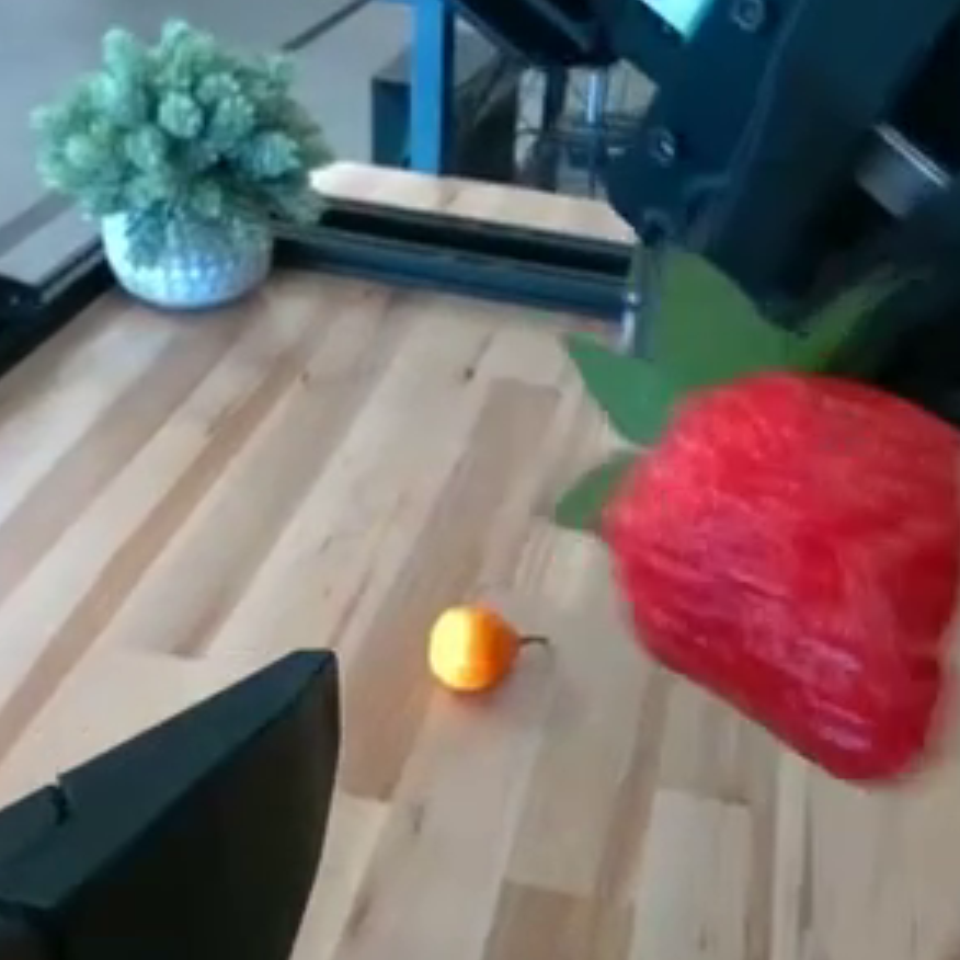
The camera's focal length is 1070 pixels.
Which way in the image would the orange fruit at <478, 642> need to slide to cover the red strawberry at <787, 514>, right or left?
right

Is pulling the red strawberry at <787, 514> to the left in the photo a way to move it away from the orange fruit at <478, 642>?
no

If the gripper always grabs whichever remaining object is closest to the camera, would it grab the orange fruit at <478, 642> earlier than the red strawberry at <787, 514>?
no

